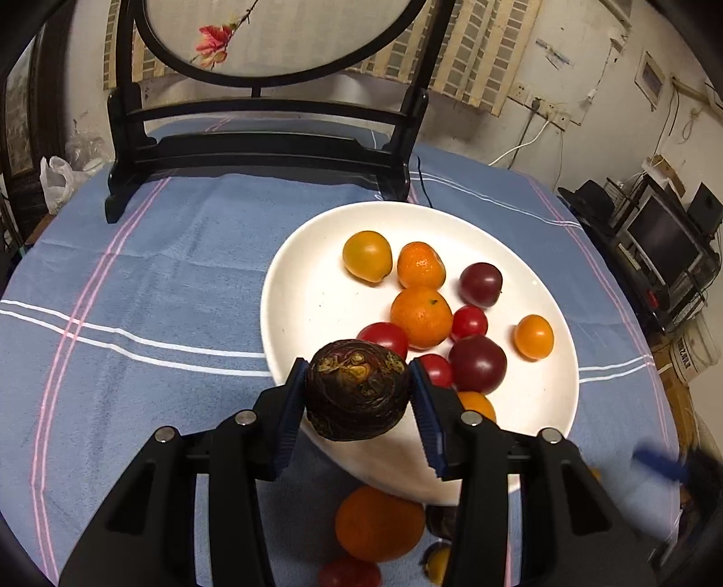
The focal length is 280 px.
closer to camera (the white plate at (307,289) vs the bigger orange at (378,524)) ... the bigger orange
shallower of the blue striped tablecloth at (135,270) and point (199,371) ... point (199,371)
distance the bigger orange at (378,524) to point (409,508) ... 0.6in
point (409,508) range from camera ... 3.9in
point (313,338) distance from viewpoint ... 7.0in
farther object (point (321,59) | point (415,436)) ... point (321,59)
